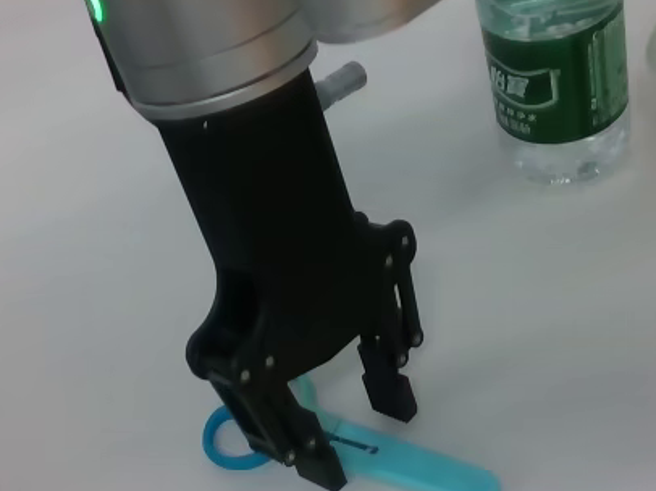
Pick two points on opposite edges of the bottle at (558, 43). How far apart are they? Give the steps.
Actual span ≈ 5.6 cm
Edges: (485, 50), (624, 38)
Span in the image = sqrt((624 - 485)^2 + (50 - 38)^2) = 140 px
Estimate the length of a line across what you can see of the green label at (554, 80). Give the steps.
Actual span ≈ 5.5 cm
Edges: (493, 92), (625, 68)
Span in the image = sqrt((625 - 493)^2 + (92 - 68)^2) = 134 px
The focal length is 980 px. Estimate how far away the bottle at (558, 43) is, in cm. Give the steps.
Distance = focal length * actual span / span in the image = 980 * 5.6 / 140 = 39.2 cm
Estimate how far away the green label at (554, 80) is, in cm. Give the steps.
Distance = focal length * actual span / span in the image = 980 * 5.5 / 134 = 40.2 cm
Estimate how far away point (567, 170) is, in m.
0.439
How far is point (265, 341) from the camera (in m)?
0.289
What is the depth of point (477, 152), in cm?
47.9
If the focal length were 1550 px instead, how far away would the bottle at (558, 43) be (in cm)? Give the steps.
Distance = focal length * actual span / span in the image = 1550 * 5.6 / 140 = 62.0 cm
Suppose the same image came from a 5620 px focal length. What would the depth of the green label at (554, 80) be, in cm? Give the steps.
Distance = focal length * actual span / span in the image = 5620 * 5.5 / 134 = 230.7 cm
